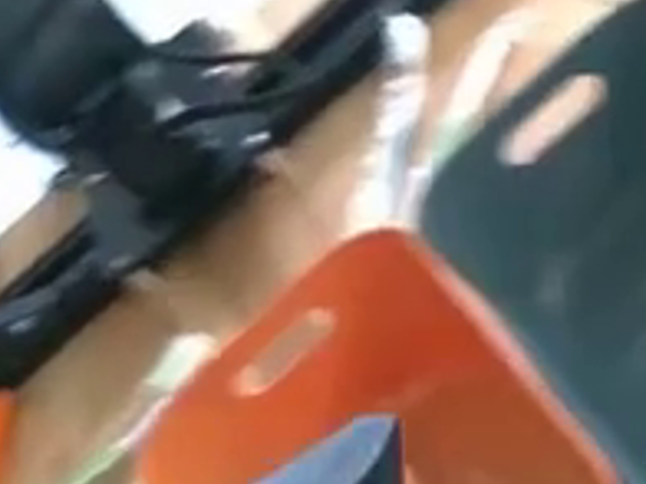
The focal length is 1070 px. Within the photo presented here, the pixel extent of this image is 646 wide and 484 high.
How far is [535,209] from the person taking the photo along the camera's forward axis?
1.441ft

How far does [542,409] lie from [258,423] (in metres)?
0.162

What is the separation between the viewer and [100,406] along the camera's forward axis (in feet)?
2.062

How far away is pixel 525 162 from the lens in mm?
431

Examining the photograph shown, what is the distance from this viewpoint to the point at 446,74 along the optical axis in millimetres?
605

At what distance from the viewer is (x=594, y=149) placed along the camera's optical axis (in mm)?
435

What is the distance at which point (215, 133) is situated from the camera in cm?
66.9

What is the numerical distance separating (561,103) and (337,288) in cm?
11.9

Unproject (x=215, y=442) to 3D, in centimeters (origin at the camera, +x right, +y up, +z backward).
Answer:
(-4.1, -8.2, -45.2)

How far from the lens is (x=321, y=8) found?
2.339 feet

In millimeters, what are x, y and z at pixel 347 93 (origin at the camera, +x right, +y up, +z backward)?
(18, 89, -661)

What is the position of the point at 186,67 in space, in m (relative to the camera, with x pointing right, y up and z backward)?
(-0.077, 0.105, -0.680)

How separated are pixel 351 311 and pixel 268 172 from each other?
0.749 feet

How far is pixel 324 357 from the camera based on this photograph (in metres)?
0.456

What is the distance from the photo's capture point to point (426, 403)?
1.513 ft
